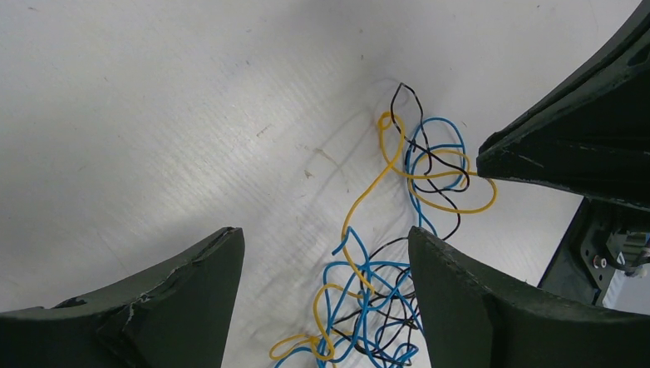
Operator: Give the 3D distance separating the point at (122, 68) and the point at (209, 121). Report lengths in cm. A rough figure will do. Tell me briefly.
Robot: 4 cm
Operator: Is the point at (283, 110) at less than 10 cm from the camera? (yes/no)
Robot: no
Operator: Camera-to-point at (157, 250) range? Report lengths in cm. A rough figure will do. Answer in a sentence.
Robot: It's roughly 18 cm from the lens.
